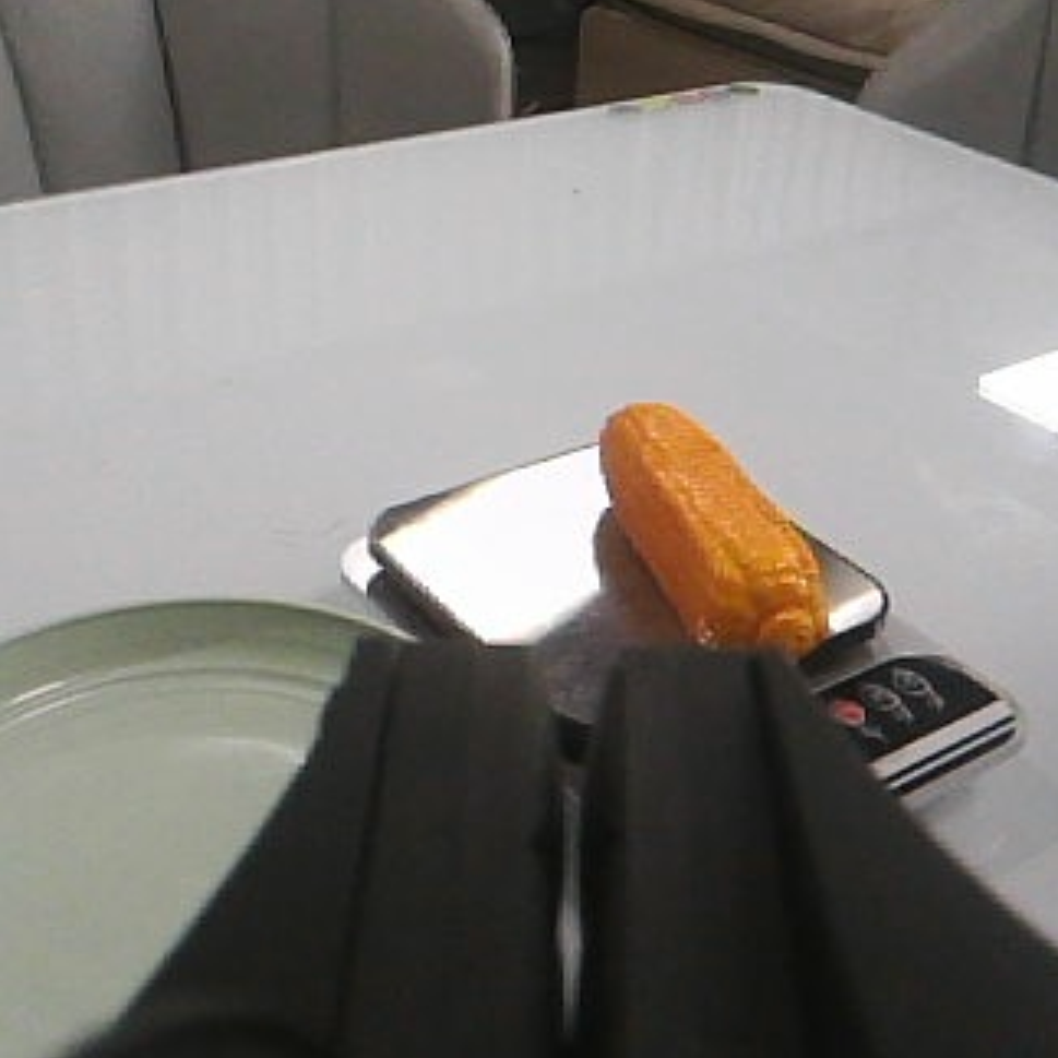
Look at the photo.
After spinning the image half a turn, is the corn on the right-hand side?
no
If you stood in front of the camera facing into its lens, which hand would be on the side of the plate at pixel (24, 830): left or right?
right
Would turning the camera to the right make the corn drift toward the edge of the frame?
no
